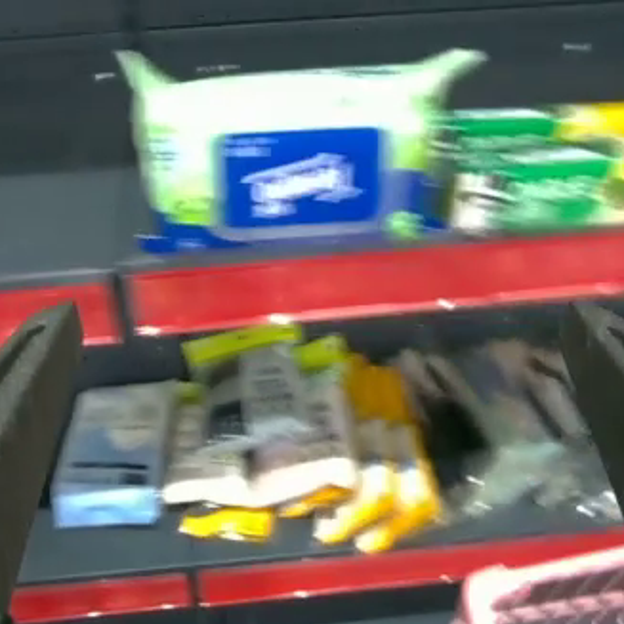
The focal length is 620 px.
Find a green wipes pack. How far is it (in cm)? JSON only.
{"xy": [285, 155], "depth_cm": 36.8}
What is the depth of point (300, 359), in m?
0.827
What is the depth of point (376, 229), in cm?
41.3
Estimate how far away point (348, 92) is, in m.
0.359
